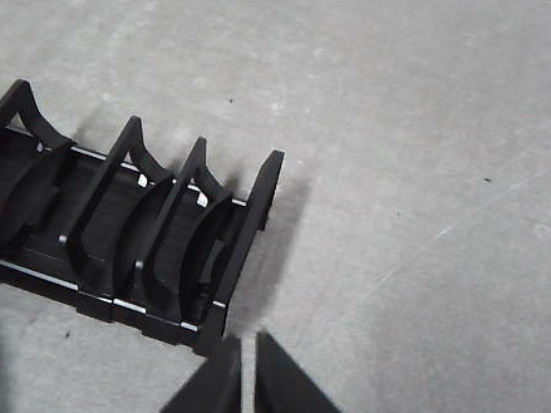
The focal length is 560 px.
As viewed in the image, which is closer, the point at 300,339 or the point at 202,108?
the point at 300,339

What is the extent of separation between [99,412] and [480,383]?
0.798 ft

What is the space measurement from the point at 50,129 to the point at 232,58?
0.626ft

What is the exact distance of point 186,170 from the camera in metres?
0.346

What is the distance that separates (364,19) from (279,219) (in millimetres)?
268

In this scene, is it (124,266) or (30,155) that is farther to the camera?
(30,155)

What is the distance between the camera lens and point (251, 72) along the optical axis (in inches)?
20.32

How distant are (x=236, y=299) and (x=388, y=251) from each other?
12.2cm

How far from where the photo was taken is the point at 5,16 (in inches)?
19.95

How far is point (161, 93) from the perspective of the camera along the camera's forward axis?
485 mm

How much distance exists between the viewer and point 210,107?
0.484 metres

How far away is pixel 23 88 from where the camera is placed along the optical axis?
1.214ft

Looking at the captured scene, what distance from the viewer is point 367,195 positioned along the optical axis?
45.5cm

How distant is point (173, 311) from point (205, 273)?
0.040 metres

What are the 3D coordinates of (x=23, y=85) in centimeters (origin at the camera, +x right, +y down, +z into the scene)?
(-16.7, -8.0, 37.0)

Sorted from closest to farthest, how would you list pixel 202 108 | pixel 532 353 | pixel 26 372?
pixel 26 372 < pixel 532 353 < pixel 202 108

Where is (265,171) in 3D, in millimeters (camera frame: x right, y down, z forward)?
(-6, -22, 355)

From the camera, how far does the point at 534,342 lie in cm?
40.3

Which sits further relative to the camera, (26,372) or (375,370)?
(375,370)

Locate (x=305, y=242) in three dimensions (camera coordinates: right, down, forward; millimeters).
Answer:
(22, 27, 420)

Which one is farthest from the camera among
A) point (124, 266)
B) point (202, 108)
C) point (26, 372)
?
point (202, 108)

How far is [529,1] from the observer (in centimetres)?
64.7

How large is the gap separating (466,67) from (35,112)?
400 millimetres
